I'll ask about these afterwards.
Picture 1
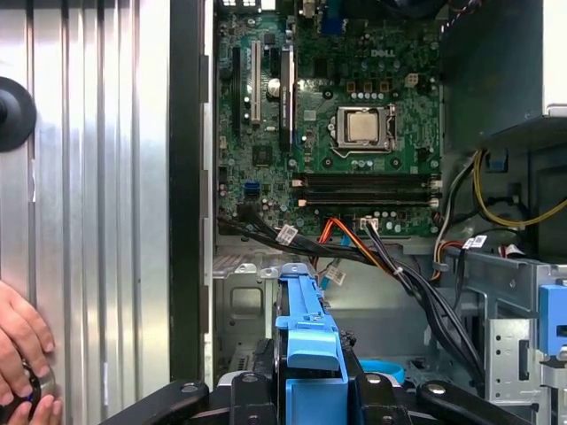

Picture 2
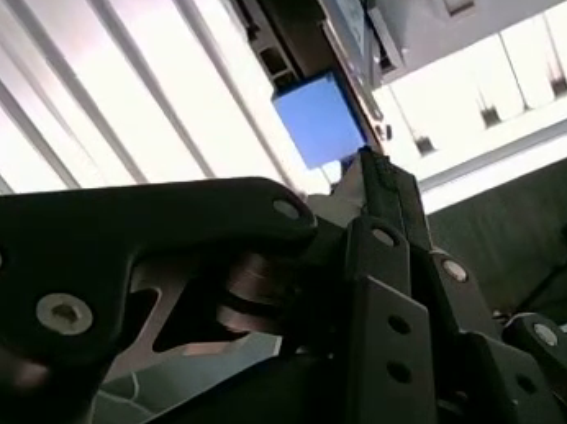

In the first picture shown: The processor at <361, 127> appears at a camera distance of 0.380 m.
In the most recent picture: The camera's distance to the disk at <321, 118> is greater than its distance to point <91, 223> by 0.107 m.
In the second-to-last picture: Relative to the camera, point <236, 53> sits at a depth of 0.378 m.
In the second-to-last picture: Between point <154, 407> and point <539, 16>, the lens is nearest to point <154, 407>.
